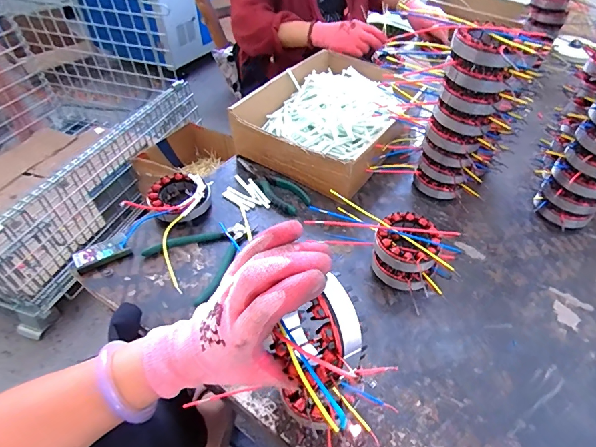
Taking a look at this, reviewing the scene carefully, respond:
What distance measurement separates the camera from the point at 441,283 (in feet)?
1.63

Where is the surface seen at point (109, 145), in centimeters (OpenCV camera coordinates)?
(-51.5, -21.5, 109.6)

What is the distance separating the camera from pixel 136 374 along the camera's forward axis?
0.991 feet

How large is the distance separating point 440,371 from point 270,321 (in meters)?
0.28

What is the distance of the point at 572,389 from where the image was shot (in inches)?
15.84

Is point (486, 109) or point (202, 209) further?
point (202, 209)

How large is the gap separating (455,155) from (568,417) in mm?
361

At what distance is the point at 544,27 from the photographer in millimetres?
889

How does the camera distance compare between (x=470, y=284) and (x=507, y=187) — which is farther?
(x=507, y=187)

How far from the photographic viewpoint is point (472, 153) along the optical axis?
564 mm

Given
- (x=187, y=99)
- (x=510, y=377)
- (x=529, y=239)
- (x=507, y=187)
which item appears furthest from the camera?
(x=187, y=99)

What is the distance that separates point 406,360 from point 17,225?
2.939 ft

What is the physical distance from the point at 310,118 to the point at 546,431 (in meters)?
0.57

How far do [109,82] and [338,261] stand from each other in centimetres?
126.7

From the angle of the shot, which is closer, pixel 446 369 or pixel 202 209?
pixel 446 369

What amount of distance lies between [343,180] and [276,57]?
0.56m

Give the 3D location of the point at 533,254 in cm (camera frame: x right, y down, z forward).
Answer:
(35.9, 4.7, 54.2)

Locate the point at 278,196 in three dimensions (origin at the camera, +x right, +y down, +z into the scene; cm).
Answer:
(-2.8, -4.3, 61.1)

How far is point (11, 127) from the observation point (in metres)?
1.53

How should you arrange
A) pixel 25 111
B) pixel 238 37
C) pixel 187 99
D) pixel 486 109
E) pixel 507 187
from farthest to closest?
pixel 25 111 > pixel 187 99 > pixel 238 37 > pixel 507 187 > pixel 486 109

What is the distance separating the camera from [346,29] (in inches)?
33.99

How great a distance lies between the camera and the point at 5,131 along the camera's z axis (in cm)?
151.6

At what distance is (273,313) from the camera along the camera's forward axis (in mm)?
235
